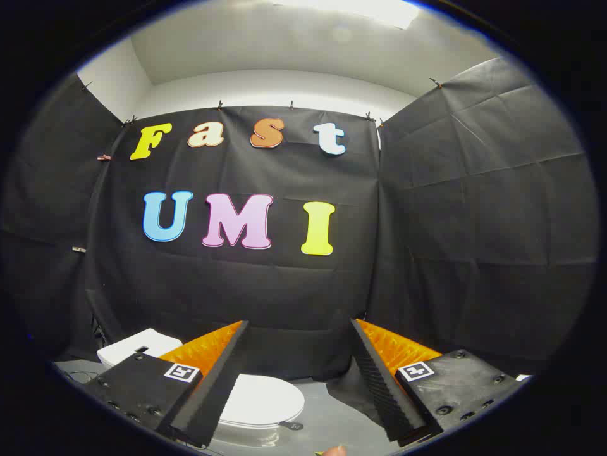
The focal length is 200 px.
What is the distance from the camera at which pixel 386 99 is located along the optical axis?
162.8 cm

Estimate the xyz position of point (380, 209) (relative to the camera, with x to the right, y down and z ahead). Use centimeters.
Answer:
(45.0, -12.1, 112.4)

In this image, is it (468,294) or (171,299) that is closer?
(468,294)

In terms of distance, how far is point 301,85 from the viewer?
1456 mm

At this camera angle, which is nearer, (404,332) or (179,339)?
(404,332)

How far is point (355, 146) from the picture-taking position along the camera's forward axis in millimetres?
1176

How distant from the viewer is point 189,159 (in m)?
1.011

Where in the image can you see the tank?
[136, 347]

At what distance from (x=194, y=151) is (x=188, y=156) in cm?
4.9

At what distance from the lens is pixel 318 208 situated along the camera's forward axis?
3.569 feet

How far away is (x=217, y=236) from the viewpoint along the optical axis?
39.18 inches

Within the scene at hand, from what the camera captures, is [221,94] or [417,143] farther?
[221,94]

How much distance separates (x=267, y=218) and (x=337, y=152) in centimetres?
61.9

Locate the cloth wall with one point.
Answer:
(272, 285)

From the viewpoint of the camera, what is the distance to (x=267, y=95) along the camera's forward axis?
1.219 meters

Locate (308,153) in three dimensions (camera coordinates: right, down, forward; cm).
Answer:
(2.8, -50.0, 112.4)

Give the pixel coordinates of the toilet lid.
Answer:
(263,399)

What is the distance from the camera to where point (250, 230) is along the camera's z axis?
3.357 feet

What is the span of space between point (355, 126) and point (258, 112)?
65.7cm

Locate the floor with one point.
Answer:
(329, 418)

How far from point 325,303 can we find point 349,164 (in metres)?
0.932
